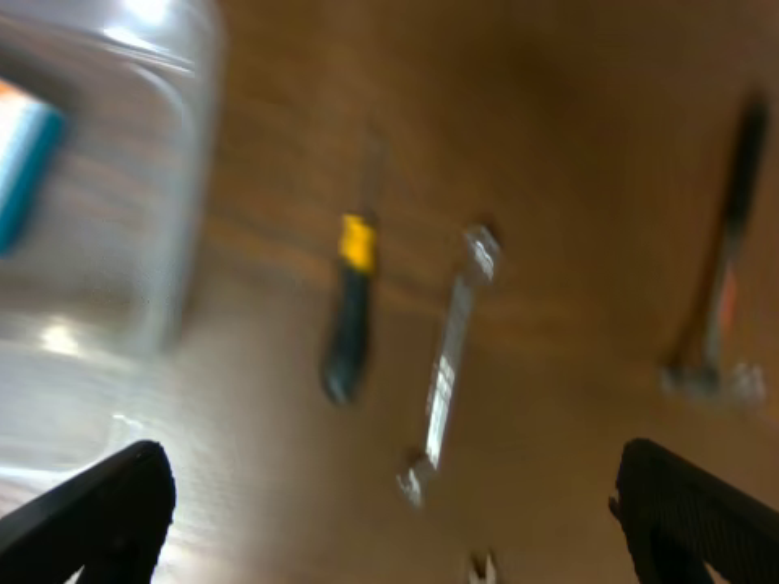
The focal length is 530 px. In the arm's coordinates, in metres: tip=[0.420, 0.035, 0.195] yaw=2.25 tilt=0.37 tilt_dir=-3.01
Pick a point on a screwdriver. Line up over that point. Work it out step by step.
Screwdriver: at (348, 349)
Spot straight below the gripper: (313, 310)
Offset right in the picture ≈ 0.018 m
Offset up in the picture ≈ -0.019 m
Picture right, in the arm's axes = (cos(yaw), sin(yaw)) = (cos(2.25), sin(2.25)) = (-0.628, 0.778)
Picture up, in the arm's axes = (-sin(yaw), cos(yaw)) = (-0.778, -0.628)
Move = offset right × picture right + offset up × picture up = 0.018 × (-0.628, 0.778) + (-0.019) × (-0.778, -0.628) = (0.003, 0.026) m
Target = tip + move = (0.420, 0.035) + (0.003, 0.026) = (0.423, 0.061) m
Length of the move = √(0.003² + 0.026²) = 0.026 m
Lined up before the move (within 0.02 m)? 0.026 ≥ 0.02, so no
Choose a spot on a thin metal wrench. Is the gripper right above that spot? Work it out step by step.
Thin metal wrench: at (481, 244)
Spot straight below the gripper: (313, 310)
Offset right in the picture ≈ 0.097 m
Offset up in the picture ≈ 0.037 m
Picture right, in the arm's axes = (cos(yaw), sin(yaw)) = (cos(2.25), sin(2.25)) = (-0.628, 0.778)
Picture up, in the arm's axes = (-sin(yaw), cos(yaw)) = (-0.778, -0.628)
Move = offset right × picture right + offset up × picture up = 0.097 × (-0.628, 0.778) + 0.037 × (-0.778, -0.628) = (-0.090, 0.052) m
Target = tip + move = (0.420, 0.035) + (-0.090, 0.052) = (0.330, 0.087) m
Length of the move = √((-0.090)² + 0.052²) = 0.104 m
Lined up (within 0.02 m)? 0.104 ≥ 0.02, so no
